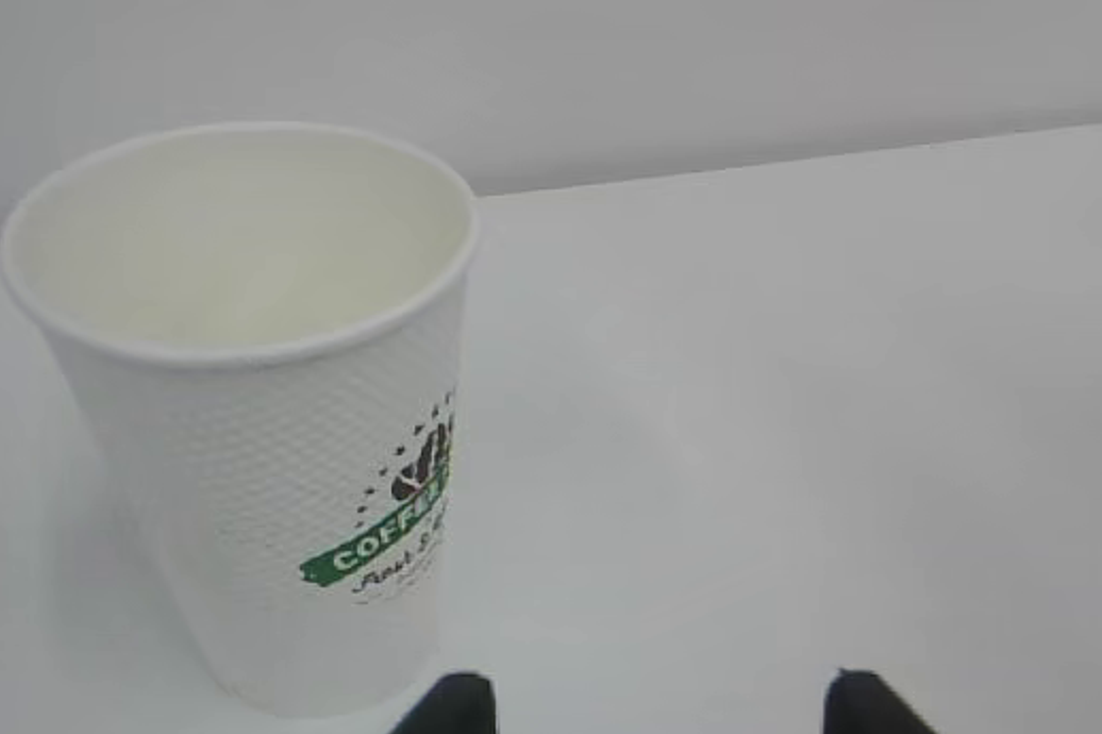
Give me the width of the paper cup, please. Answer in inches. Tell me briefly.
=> Somewhere near 2.8 inches.
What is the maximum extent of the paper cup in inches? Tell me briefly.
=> Roughly 4.4 inches at its longest.
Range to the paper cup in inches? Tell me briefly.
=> That's 7.1 inches.
